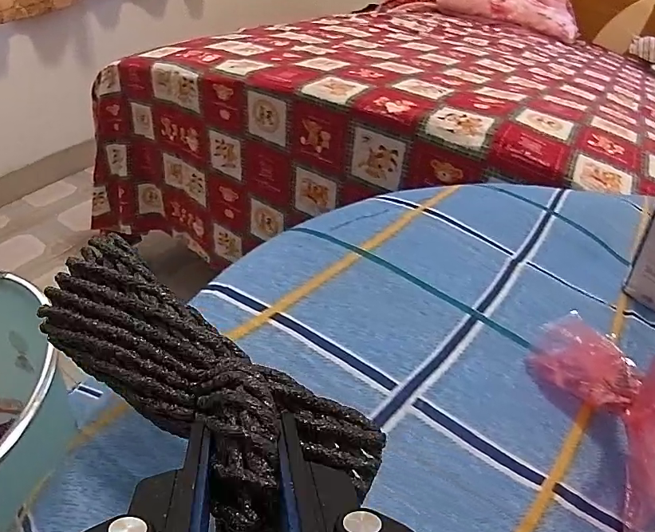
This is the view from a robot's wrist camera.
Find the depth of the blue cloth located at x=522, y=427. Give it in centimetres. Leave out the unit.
20.9
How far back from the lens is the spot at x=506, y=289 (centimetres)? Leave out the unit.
28.9
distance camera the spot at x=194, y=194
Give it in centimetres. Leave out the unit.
94.3
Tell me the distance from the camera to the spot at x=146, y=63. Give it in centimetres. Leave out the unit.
86.7
